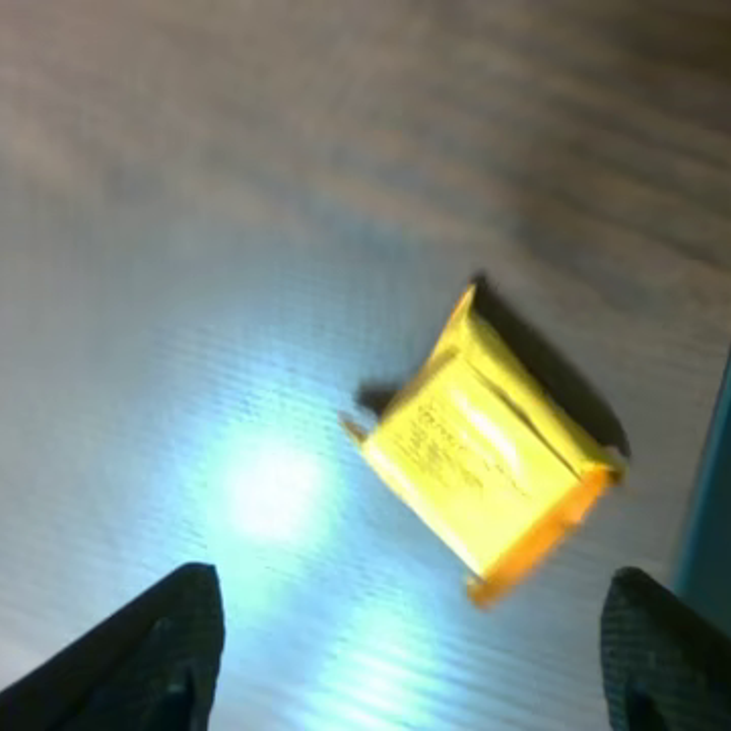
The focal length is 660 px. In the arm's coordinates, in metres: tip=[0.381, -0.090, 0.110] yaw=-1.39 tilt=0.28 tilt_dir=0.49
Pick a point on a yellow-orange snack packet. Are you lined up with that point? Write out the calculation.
Yellow-orange snack packet: pixel (494, 447)
Spot straight below the gripper: (432, 419)
Offset right in the picture ≈ 0.018 m
Offset up in the picture ≈ -0.007 m
Picture right, in the arm's axes = (cos(yaw), sin(yaw)) = (cos(-1.39), sin(-1.39)) = (0.180, -0.984)
Picture up, in the arm's axes = (-sin(yaw), cos(yaw)) = (0.984, 0.180)
Move = offset right · picture right + offset up · picture up = 0.018 · (0.180, -0.984) + (-0.007) · (0.984, 0.180) = (-0.004, -0.019) m
Goal = tip + move = (0.381, -0.090) + (-0.004, -0.019) = (0.377, -0.109) m
Distance to move = √((-0.004)² + (-0.019)²) = 0.019 m
Lined up (within 0.02 m)? 0.019 < 0.02, so yes
